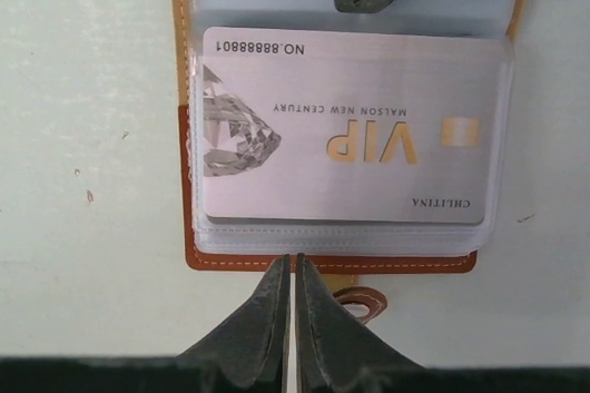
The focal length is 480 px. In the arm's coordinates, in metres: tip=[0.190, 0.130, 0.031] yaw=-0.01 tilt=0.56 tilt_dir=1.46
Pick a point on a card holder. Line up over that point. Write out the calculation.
Card holder: at (245, 227)
Going straight down, the gripper lands at: (287, 240)
Offset right in the picture: about -0.014 m
Offset up in the picture: about 0.013 m
Picture right, in the arm's axes = (cos(yaw), sin(yaw)) = (cos(-0.01), sin(-0.01)) = (1.000, -0.010)
Picture up, in the arm's axes = (-sin(yaw), cos(yaw)) = (0.010, 1.000)
Move = offset right * picture right + offset up * picture up = -0.014 * (1.000, -0.010) + 0.013 * (0.010, 1.000) = (-0.014, 0.013) m
Goal = tip + move = (0.190, 0.130) + (-0.014, 0.013) = (0.176, 0.143) m
Distance to move = sqrt((-0.014)^2 + 0.013^2) = 0.019 m
Lined up before moving (within 0.02 m)? 0.019 < 0.02, so yes
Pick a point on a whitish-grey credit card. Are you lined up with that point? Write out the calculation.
Whitish-grey credit card: at (346, 135)
Going straight down, the gripper lands at: (287, 240)
Offset right in the picture: about 0.016 m
Offset up in the picture: about 0.041 m
Picture right, in the arm's axes = (cos(yaw), sin(yaw)) = (cos(-0.01), sin(-0.01)) = (1.000, -0.010)
Picture up, in the arm's axes = (-sin(yaw), cos(yaw)) = (0.010, 1.000)
Move = offset right * picture right + offset up * picture up = 0.016 * (1.000, -0.010) + 0.041 * (0.010, 1.000) = (0.016, 0.041) m
Goal = tip + move = (0.190, 0.130) + (0.016, 0.041) = (0.206, 0.171) m
Distance to move = sqrt(0.016^2 + 0.041^2) = 0.044 m
Lined up (within 0.02 m)? 0.044 >= 0.02, so no
